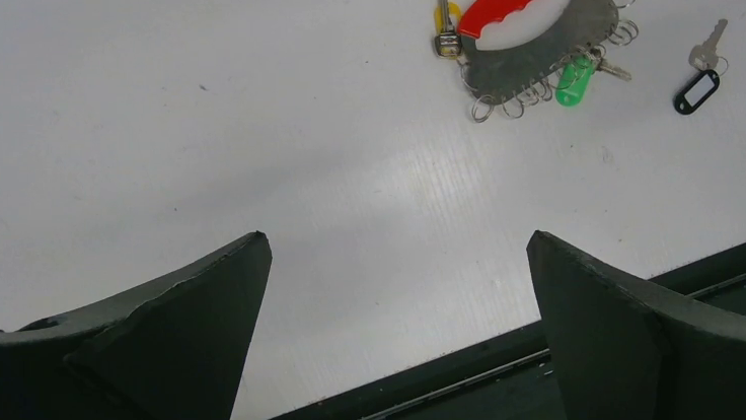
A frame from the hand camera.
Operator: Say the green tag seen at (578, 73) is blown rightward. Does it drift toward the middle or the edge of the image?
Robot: the edge
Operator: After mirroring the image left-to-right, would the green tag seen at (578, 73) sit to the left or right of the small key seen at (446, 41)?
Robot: left
